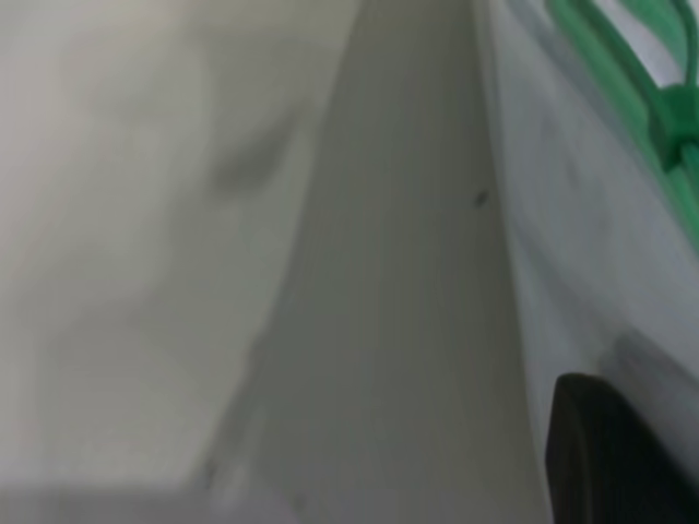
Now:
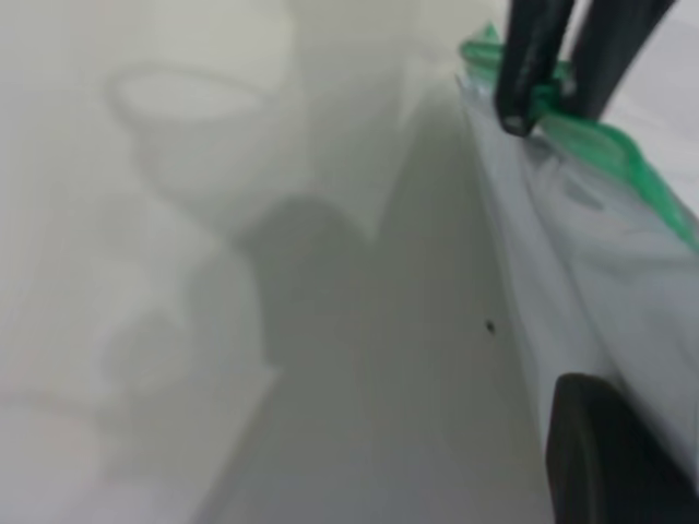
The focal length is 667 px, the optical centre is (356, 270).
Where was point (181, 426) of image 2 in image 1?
[113, 282]
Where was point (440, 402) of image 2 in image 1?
[414, 278]
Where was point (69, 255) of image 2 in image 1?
out of view
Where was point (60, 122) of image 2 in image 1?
out of view
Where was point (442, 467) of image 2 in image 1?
[410, 348]
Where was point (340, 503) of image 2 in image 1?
[293, 380]
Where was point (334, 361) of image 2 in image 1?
[298, 224]
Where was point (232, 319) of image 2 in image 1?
[179, 163]
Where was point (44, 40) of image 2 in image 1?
out of view
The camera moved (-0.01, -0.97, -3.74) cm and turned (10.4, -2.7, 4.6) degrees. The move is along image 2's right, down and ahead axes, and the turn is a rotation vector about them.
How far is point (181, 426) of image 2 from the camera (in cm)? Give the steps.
Same point in image 1: (113, 282)
Lens distortion: small
Without the rotation = (113, 282) rotated by (-10.4, 2.7, -4.6) degrees = (150, 422)
Disparity in x = 150 - 181 = -31 px
Pixels from centre = 150 - 356 = -206 px
Depth = (focal length · move right - pixels from centre · move ahead) / disparity = (667 · (-0.01) - (-206) · (-3.74)) / (-31) = (-6.67 - 770.44) / (-31) = -777.11 / (-31) = 25.1 cm
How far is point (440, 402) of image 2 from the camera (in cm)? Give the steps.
Same point in image 1: (414, 278)
Lens distortion: small
Without the rotation = (414, 278) rotated by (-10.4, 2.7, -4.6) degrees = (453, 395)
Disparity in x = 453 - 440 = 13 px
Pixels from centre = 453 - 356 = 97 px
Depth = (focal length · move right - pixels from centre · move ahead) / disparity = (667 · (-0.01) - 97 · (-3.74)) / 13 = (-6.67 - (-362.78)) / 13 = 356.11 / 13 = 27.4 cm
